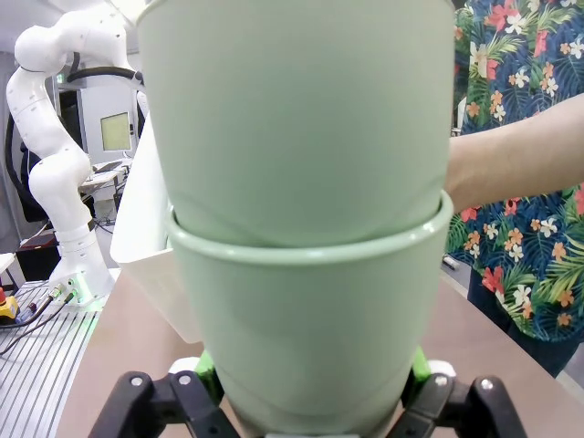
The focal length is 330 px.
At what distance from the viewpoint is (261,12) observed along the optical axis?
4.2 cm

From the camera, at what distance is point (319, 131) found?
5.0cm

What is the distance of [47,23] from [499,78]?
3916 millimetres

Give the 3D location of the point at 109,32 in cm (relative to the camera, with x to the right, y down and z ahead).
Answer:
(-45.3, -50.5, 65.9)

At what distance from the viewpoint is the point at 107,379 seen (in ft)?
1.226

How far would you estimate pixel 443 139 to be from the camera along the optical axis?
0.060 m

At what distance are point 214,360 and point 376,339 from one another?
0.150 ft

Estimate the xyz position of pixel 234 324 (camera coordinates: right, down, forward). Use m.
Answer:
(-0.011, 0.021, 0.070)

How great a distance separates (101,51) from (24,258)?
220.1cm

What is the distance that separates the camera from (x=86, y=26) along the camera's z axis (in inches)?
24.42

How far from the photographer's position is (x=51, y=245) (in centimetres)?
214.7

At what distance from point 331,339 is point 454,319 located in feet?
1.265

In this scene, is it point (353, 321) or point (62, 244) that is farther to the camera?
point (62, 244)

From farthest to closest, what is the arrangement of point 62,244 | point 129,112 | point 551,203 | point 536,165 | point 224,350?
1. point 129,112
2. point 62,244
3. point 551,203
4. point 536,165
5. point 224,350

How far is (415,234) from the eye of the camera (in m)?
0.061

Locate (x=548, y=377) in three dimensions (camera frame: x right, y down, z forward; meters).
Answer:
(0.275, 0.154, 0.241)

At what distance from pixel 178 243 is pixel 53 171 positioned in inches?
32.40

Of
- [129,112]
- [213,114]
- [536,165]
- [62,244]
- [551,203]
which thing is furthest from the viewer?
[129,112]

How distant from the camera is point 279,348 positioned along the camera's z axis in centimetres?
6.9

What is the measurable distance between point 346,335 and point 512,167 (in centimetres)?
24.7

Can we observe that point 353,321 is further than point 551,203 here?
No

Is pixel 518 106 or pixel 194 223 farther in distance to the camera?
pixel 518 106

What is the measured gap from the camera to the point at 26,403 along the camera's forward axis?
47.7 centimetres
